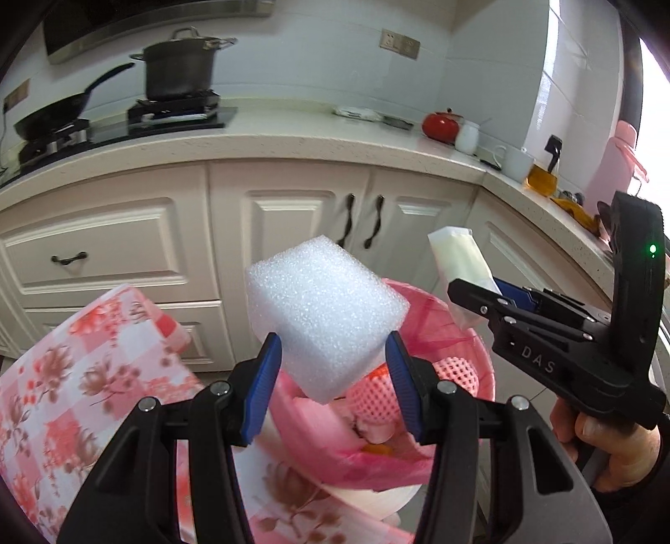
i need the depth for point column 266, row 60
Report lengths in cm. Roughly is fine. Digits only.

64

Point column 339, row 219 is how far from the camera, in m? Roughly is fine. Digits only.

0.51

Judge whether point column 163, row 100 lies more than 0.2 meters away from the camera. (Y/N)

Y.

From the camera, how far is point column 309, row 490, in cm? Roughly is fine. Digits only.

18

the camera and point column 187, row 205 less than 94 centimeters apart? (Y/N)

Y.

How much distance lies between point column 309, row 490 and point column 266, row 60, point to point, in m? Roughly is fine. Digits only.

1.08

